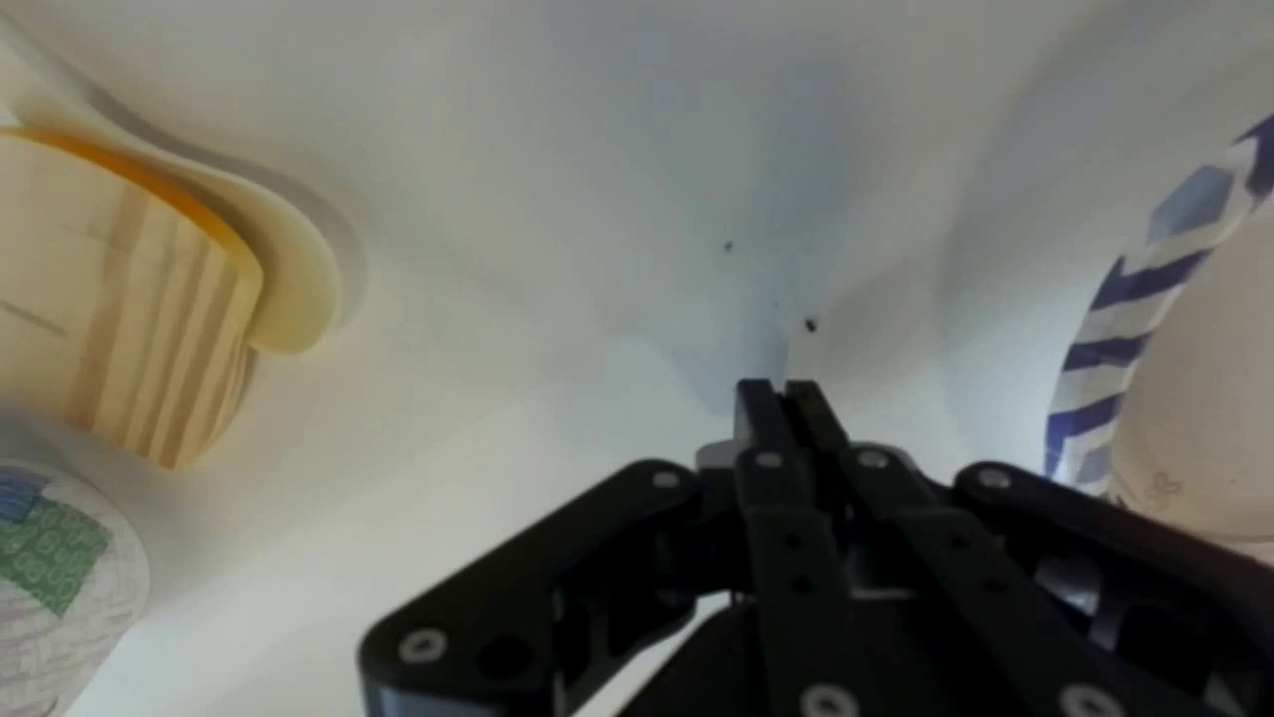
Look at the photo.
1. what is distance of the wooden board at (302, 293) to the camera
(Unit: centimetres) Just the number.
16.1
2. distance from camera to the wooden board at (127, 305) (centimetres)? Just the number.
15.6
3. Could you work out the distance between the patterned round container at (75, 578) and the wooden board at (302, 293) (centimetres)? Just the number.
8.6
